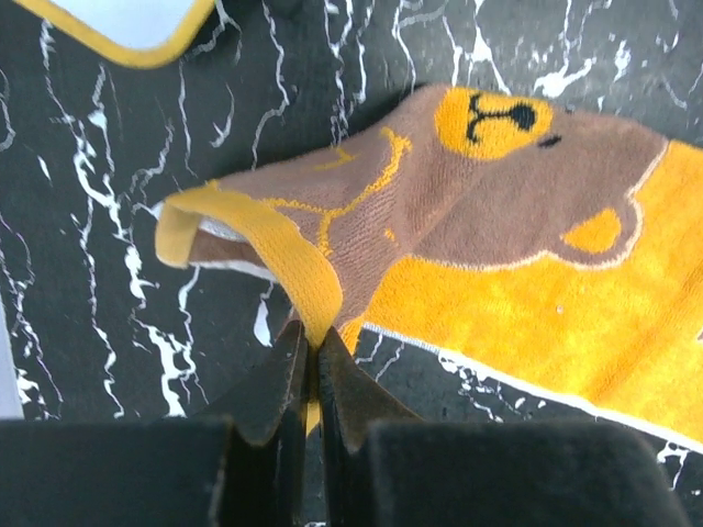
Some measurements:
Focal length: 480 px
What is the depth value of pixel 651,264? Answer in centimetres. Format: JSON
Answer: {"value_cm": 22.3}
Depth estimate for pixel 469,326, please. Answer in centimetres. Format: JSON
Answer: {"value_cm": 24.1}
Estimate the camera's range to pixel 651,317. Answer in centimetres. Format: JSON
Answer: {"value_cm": 23.1}
